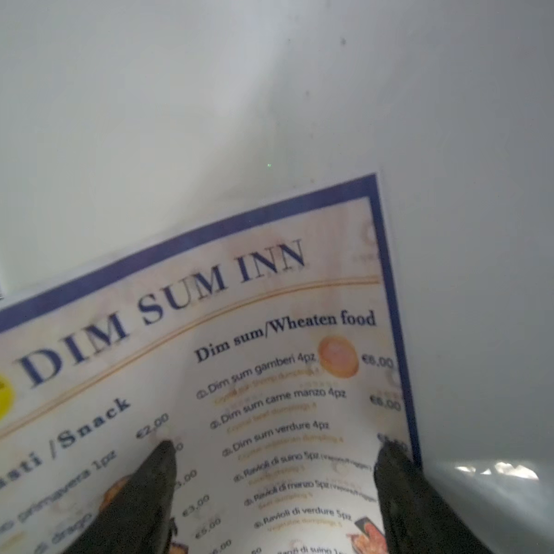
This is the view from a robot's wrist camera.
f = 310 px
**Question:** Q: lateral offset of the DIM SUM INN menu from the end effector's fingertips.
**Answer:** 1.9 cm left.

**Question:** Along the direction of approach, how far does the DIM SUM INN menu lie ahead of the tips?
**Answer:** 1.1 cm.

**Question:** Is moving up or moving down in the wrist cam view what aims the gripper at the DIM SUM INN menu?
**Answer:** Up.

